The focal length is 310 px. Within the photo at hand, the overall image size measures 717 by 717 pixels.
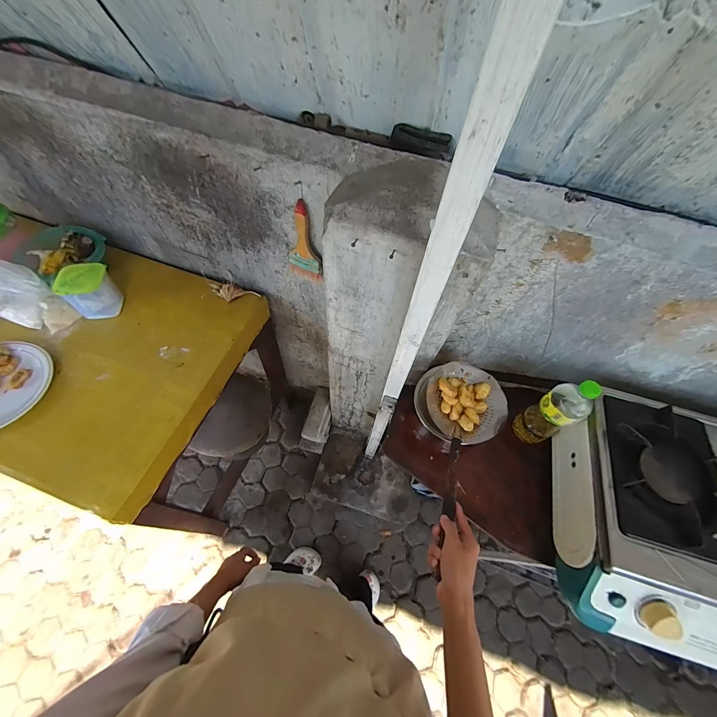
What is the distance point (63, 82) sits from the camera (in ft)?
1.941

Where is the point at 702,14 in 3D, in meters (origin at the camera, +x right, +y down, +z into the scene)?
(0.334, -0.334, 0.304)

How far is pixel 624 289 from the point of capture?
1.782ft

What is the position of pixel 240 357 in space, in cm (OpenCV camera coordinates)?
(-31.7, -0.2, 83.7)

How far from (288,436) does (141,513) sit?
77.3 centimetres

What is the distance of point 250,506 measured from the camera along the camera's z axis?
1.276 m

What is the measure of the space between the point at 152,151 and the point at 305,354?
678 mm

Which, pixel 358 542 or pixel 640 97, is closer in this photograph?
pixel 640 97

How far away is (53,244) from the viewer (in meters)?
0.813

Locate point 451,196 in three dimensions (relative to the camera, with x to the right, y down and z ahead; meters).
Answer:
(0.096, -0.167, 0.321)

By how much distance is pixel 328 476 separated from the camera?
4.313ft

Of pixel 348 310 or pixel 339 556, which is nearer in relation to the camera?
pixel 348 310

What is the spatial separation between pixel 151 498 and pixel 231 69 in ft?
2.758

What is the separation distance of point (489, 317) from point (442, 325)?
6.36 inches

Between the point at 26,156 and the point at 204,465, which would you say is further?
the point at 204,465

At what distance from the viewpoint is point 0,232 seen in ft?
2.507

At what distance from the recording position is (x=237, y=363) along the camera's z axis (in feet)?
2.721

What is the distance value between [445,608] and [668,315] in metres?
0.609

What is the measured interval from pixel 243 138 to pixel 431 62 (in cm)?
32.8

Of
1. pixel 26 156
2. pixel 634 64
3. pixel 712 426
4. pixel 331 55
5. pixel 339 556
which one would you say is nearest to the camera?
pixel 634 64

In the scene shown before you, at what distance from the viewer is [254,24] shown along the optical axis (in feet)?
1.449

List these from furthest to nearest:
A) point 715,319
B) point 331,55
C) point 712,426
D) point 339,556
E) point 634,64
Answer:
point 339,556
point 712,426
point 715,319
point 331,55
point 634,64

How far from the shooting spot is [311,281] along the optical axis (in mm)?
798
